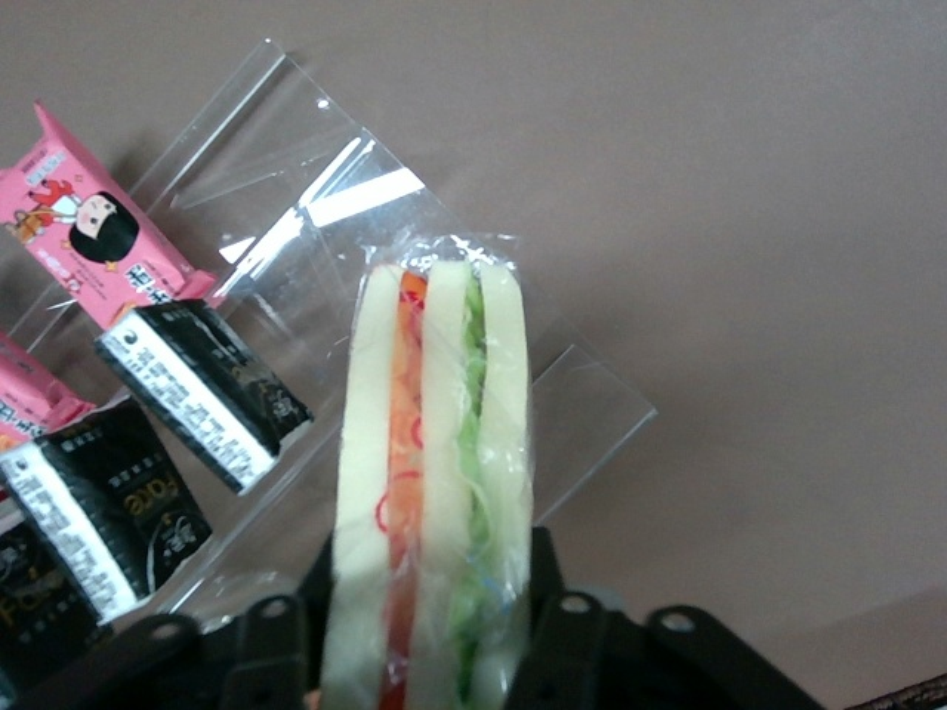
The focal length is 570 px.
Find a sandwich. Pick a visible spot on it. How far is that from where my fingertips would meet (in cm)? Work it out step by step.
Where the fingertips would meet: at (444, 551), depth ≈ 15.5 cm
Sandwich: at (429, 613), depth ≈ 11.7 cm
Forward = object depth - fingertip depth = 11.7 - 15.5 = -3.8 cm
Right of the fingertips ≈ -0.1 cm
Down from the fingertips ≈ 0.0 cm
Total distance = sqrt(forward^2 + right^2 + down^2) = sqrt((-3.8)^2 + (-0.1)^2 + 0.0^2) = 3.8 cm
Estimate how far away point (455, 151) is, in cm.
32.9
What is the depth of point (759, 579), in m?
0.370
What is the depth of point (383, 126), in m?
0.326
